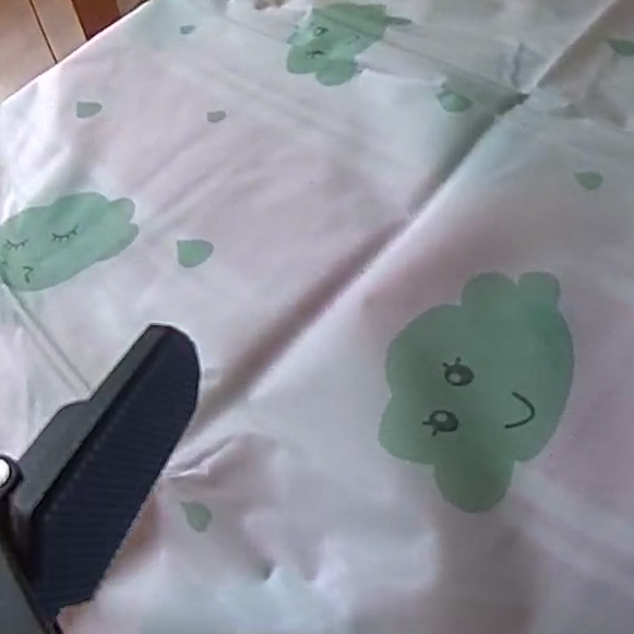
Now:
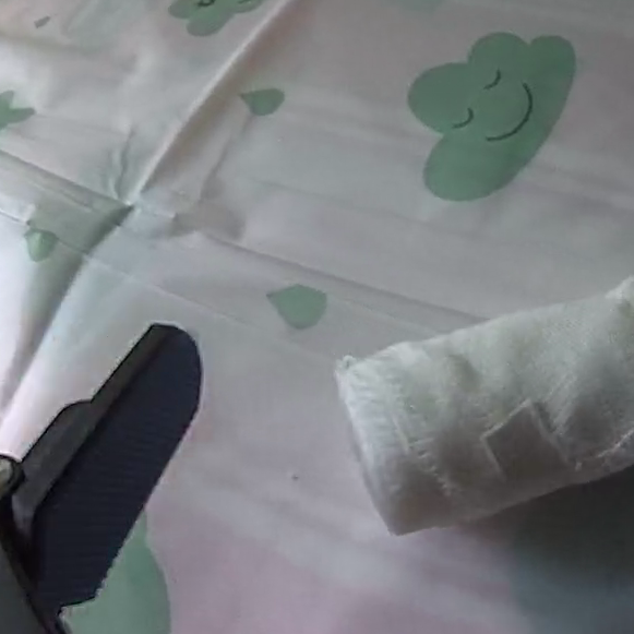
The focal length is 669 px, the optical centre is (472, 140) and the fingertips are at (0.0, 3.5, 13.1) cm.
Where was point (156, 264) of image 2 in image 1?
[562, 130]
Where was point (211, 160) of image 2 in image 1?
[590, 76]
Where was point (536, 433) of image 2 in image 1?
out of view
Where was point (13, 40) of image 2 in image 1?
out of view
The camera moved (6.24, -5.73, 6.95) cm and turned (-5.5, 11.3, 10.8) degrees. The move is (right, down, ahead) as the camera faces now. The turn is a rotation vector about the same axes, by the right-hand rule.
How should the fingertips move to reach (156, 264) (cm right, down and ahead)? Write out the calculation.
Match in image 1: (562, 130)
Lens distortion: too large to triangulate
Depth by eye ≈ 15.5 cm
Right of the camera ≈ -8.1 cm
Down from the camera ≈ 3.2 cm
Offset = (right, down, depth) - fingertips = (-8.1, 3.2, 15.5) - (0.0, 3.5, 13.1) = (-8.1, -0.3, 2.4) cm
Between the fingers? no
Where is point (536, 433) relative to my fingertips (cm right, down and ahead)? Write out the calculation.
Match in image 1: out of view, so can't triangulate
Depth by eye ≈ 10.1 cm
Right of the camera ≈ 1.0 cm
Down from the camera ≈ 4.8 cm
Offset = (right, down, depth) - fingertips = (1.0, 4.8, 10.1) - (0.0, 3.5, 13.1) = (1.0, 1.3, -3.0) cm
Between the fingers? maybe
